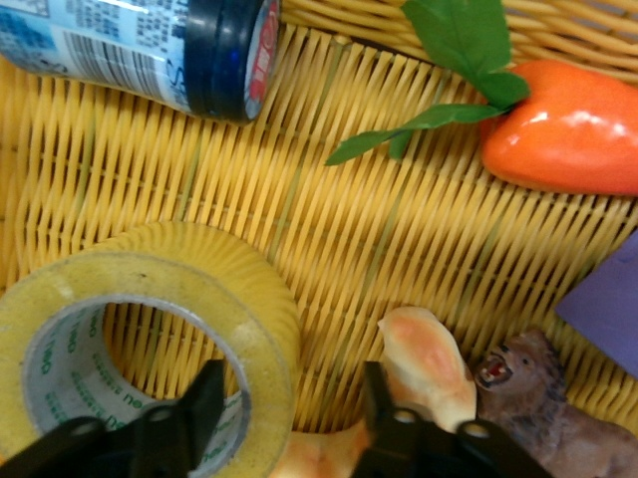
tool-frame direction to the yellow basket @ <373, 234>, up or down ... up
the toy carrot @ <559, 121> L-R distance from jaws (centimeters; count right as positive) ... 8.6
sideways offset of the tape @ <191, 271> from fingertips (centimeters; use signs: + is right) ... -3.2
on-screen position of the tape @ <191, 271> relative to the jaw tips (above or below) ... above
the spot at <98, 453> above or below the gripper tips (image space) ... below
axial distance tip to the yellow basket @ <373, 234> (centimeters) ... 0.9
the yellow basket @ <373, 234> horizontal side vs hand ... right
